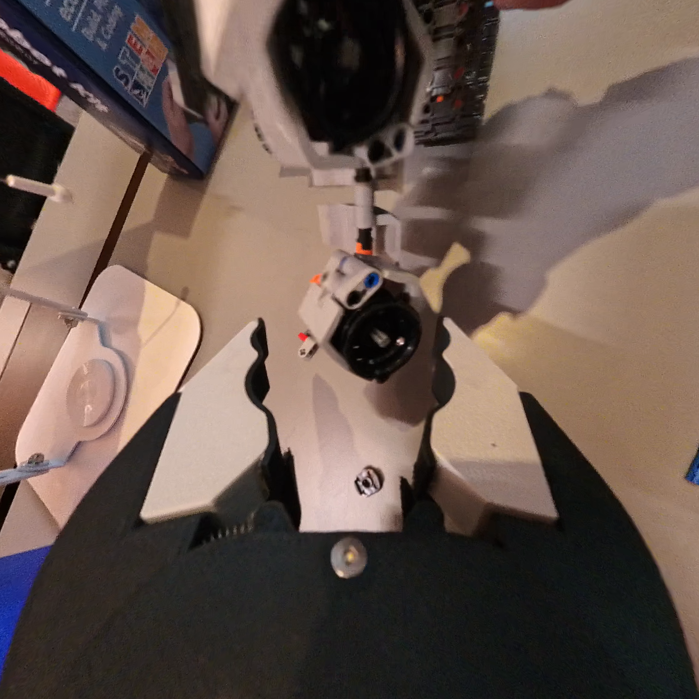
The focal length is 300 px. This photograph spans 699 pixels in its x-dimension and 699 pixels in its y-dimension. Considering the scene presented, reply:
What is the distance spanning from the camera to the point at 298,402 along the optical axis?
0.211 metres

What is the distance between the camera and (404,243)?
20.4 cm

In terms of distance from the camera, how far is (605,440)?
14.7cm

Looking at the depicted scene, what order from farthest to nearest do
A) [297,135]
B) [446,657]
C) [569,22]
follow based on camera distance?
[569,22]
[297,135]
[446,657]

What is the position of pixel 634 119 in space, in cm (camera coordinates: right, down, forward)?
(16.0, -12.9, 16.7)

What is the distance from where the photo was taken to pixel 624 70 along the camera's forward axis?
0.569ft

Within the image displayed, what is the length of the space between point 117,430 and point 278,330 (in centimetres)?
17.7

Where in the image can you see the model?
[342, 69]

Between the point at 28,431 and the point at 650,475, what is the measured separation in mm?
498

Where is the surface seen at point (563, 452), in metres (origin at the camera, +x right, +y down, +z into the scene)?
(0.050, 0.024, 0.070)

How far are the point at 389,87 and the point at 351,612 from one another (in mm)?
101

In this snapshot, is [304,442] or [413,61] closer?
[413,61]

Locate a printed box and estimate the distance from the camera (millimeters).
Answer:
[122,69], 208 millimeters

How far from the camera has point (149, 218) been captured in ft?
1.009

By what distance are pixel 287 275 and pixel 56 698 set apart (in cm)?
22.1

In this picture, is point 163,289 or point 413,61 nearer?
point 413,61

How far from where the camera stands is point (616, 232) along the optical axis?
0.161 metres

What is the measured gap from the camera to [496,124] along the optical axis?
19.5cm

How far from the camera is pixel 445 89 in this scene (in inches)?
6.57
